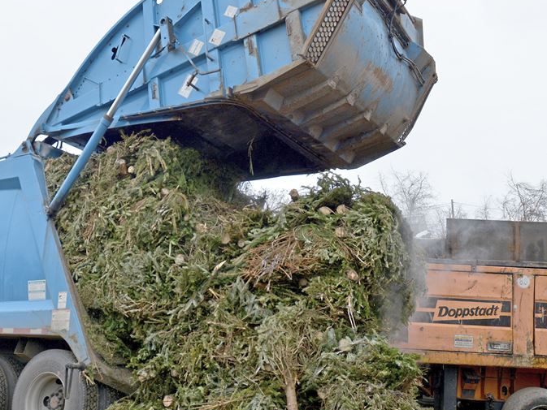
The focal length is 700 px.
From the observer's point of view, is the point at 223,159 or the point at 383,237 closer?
the point at 383,237

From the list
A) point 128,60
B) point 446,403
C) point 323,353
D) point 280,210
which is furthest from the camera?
point 446,403

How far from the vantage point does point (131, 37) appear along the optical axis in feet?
22.6

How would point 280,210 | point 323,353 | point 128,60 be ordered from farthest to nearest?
point 128,60
point 280,210
point 323,353

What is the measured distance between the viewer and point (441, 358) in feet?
29.9

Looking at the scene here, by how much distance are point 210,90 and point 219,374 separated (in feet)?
8.04

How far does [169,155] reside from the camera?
6.50m

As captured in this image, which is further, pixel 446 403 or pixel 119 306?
pixel 446 403

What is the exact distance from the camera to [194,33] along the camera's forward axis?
6339mm

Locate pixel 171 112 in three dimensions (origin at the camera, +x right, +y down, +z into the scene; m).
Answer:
(-0.94, -0.86, 6.44)

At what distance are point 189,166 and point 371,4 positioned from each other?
7.15 ft

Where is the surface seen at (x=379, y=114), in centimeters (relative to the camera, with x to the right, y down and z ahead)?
(94, -82, 643)

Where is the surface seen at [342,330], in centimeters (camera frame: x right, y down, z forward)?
(49, 91, 510)

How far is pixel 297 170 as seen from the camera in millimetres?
7483

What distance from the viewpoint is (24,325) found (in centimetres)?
646

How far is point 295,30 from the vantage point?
5630 millimetres

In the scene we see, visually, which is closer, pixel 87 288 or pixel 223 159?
pixel 87 288

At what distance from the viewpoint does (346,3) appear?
5661mm

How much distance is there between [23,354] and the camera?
679 centimetres

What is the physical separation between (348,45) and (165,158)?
194 centimetres

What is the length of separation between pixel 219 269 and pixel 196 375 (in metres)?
0.87

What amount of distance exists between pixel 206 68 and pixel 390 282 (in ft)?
7.94

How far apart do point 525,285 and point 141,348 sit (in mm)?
5582
